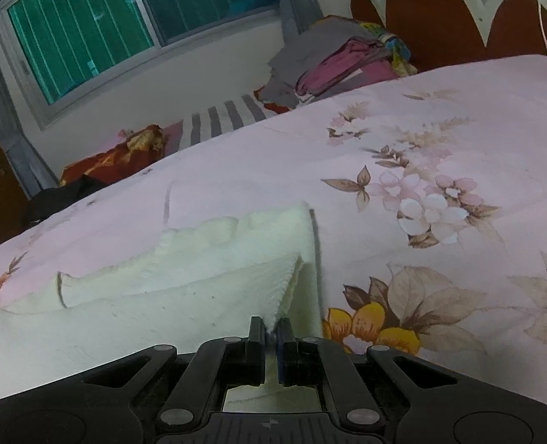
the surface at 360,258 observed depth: 21 cm
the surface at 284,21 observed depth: 144 cm
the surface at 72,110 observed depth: 145 cm
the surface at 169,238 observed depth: 28 cm
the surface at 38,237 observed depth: 39 cm
